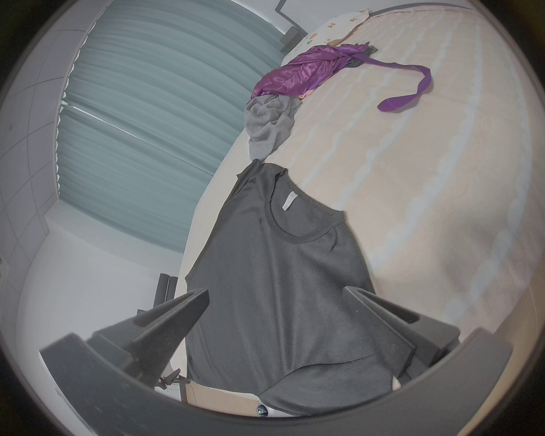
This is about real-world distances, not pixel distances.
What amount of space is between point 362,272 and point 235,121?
1.656m

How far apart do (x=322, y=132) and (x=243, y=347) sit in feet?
1.259

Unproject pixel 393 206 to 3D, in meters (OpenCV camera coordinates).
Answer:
(0.113, -0.010, 0.113)

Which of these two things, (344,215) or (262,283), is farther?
(262,283)

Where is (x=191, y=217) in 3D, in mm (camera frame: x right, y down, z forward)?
(-1168, -15, 1970)

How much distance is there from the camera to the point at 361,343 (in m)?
0.082

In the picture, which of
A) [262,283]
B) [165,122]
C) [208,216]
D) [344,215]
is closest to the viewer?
[344,215]

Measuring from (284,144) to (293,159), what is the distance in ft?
0.288

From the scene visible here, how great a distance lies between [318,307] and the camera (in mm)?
128

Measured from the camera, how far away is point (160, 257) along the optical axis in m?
2.100

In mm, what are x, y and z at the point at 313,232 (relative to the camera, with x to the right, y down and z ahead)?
(51, 17, 175)

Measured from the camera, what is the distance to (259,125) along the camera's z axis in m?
0.356

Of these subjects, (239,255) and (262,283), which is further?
(239,255)

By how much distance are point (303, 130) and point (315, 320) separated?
0.347 metres

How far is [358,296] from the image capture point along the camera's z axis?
0.236ft

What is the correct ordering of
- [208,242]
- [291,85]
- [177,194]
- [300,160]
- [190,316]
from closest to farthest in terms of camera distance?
[190,316] < [300,160] < [291,85] < [208,242] < [177,194]

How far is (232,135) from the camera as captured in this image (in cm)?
140.7

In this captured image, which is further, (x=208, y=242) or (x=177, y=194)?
(x=177, y=194)

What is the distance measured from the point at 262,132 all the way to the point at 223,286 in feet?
1.251

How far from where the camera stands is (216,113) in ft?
3.998

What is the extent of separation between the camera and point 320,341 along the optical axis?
0.108 meters

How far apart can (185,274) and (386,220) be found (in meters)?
0.890

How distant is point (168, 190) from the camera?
1624 mm
